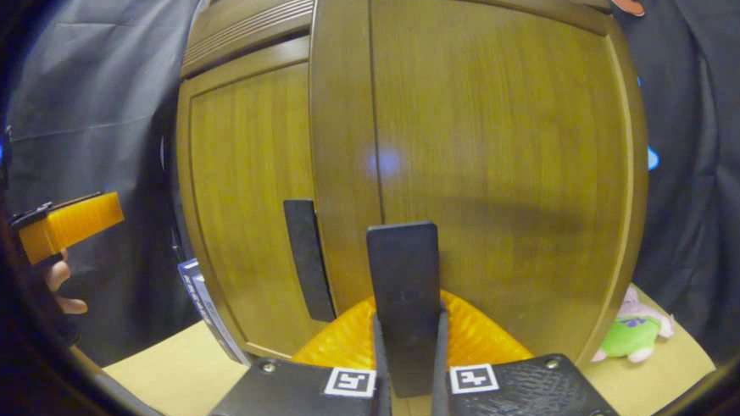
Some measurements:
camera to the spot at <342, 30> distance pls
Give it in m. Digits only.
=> 0.124
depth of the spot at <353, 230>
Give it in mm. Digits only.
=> 150
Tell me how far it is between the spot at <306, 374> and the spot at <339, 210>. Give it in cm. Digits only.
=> 9.7
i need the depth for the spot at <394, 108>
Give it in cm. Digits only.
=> 14.2
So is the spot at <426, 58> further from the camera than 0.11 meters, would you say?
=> Yep.
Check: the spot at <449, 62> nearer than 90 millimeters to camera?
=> Nope.
